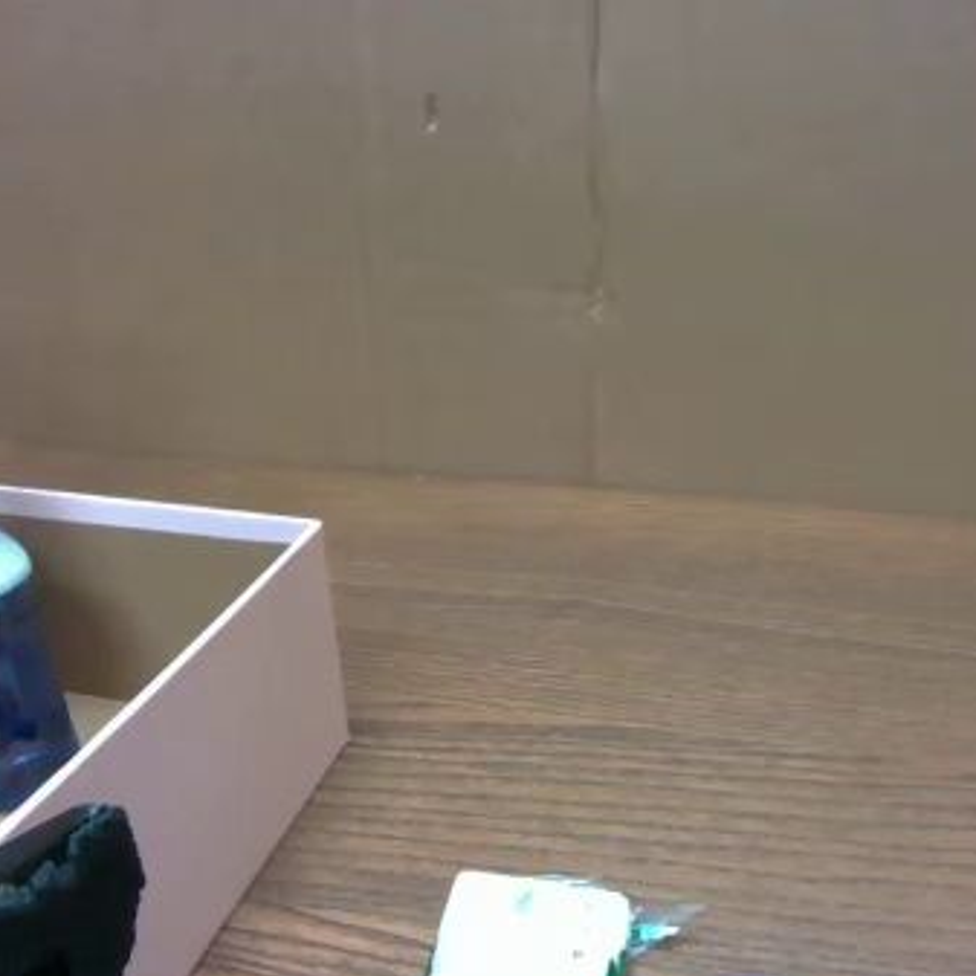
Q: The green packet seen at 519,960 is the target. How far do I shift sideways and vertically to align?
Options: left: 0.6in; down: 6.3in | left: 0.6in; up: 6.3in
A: left: 0.6in; down: 6.3in
